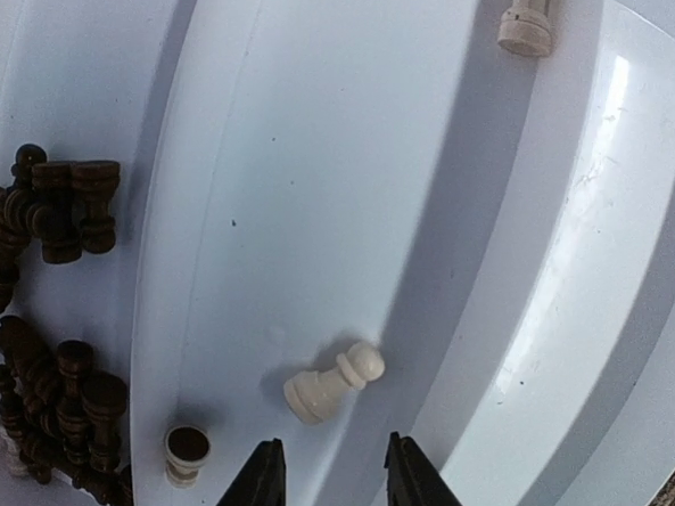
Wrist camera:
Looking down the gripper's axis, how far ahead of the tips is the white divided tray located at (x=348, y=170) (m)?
About 0.037 meters.

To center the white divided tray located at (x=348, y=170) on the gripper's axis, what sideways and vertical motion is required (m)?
Right: 0.003 meters, up: 0.065 meters.

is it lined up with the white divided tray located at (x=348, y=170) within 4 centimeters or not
No.

